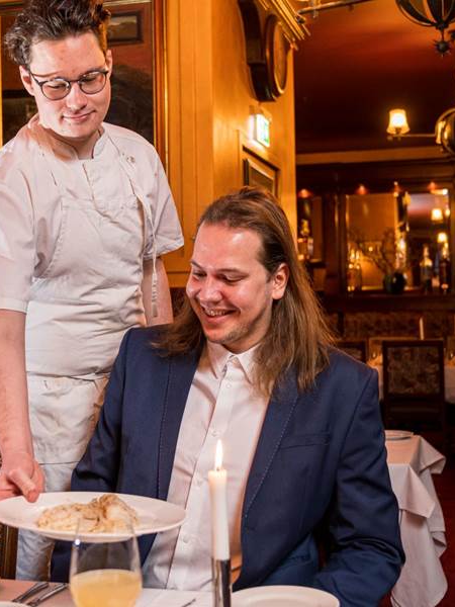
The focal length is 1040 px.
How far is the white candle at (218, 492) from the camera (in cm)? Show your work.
Edge pixels: (216, 439), (222, 561)
True span ≈ 14.0 cm
Apparent span = √((222 - 216)² + (561 - 439)²) = 122 px
Depth = focal length × true span / apparent span = 1040 × 14.0 / 122 = 119.3 cm
